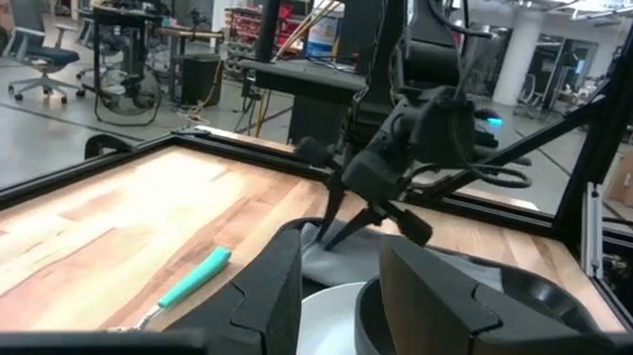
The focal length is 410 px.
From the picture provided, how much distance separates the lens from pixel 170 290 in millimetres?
373

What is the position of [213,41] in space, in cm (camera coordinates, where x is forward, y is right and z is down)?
(483.5, -124.6, -163.4)

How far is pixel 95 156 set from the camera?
0.670 meters

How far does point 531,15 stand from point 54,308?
560.9 cm

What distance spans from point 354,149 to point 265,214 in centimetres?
21.8

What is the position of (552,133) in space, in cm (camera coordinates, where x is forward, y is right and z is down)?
(67.0, 38.6, -7.3)

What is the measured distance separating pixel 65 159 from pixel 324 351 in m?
3.088

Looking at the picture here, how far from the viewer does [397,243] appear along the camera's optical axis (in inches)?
3.85

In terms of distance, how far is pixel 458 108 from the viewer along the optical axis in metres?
0.386

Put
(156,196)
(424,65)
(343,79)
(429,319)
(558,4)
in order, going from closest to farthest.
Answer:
(429,319) < (424,65) < (156,196) < (343,79) < (558,4)

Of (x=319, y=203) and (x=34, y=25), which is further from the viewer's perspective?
(x=34, y=25)

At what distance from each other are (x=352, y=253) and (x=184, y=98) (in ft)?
14.101

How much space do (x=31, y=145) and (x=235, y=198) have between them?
3.099 metres

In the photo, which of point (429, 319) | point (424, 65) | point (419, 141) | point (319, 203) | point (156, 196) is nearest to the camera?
point (429, 319)

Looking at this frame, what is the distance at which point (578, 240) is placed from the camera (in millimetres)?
670

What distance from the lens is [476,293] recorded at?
71mm

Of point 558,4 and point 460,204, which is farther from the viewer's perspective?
point 558,4

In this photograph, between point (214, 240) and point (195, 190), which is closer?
point (214, 240)

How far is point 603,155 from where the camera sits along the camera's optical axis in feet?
2.203

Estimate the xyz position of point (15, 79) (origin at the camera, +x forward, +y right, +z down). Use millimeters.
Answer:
(4512, -3460, -1128)

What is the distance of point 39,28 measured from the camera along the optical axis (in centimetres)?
380.1

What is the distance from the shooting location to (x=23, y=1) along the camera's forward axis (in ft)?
12.073

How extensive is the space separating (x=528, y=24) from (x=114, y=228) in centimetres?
546.6
